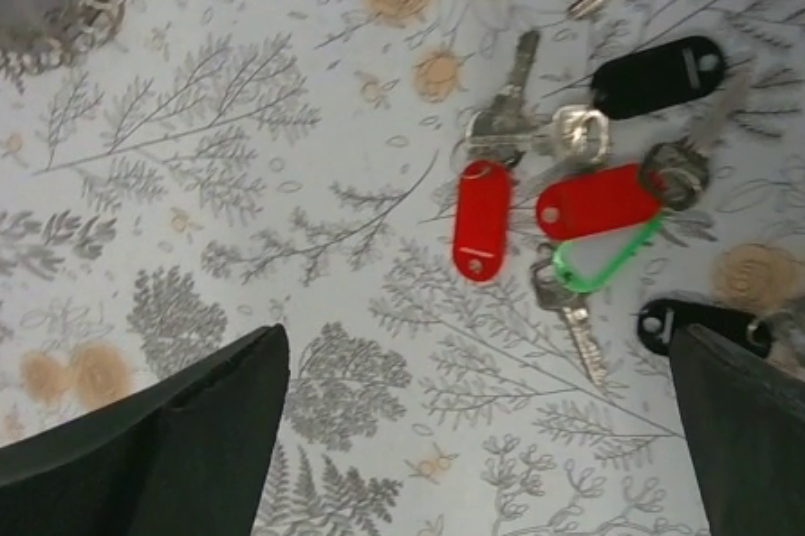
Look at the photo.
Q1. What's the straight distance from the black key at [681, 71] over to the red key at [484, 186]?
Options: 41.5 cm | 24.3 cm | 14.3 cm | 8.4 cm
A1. 8.4 cm

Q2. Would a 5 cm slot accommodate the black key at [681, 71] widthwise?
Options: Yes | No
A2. Yes

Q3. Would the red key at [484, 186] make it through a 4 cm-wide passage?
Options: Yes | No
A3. Yes

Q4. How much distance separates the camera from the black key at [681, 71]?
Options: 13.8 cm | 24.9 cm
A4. 24.9 cm

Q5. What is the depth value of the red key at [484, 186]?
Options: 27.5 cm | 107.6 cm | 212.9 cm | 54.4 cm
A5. 27.5 cm

